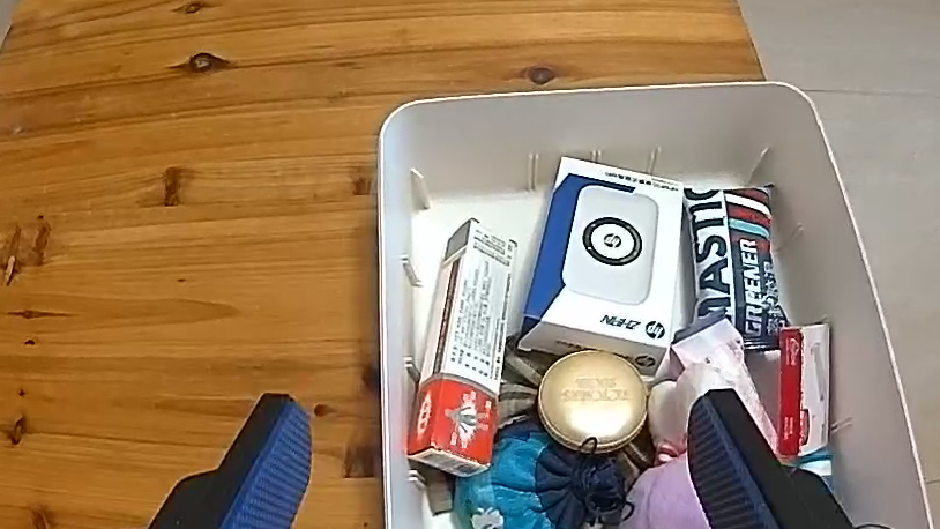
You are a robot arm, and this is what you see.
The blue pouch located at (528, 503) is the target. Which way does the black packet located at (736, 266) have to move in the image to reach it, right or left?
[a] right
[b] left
[b]

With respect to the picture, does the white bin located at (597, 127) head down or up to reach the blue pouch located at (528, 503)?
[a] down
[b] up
[a]

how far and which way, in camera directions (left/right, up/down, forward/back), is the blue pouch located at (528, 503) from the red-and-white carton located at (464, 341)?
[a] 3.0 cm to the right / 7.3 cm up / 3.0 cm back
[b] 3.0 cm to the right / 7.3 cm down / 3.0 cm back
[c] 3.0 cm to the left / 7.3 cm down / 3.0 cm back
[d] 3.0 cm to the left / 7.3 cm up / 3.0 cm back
[b]

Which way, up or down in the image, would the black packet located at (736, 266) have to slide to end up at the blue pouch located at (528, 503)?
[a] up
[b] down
[b]

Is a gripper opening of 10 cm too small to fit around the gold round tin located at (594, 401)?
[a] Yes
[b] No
[b]

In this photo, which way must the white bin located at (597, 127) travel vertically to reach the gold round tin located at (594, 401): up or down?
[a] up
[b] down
[b]

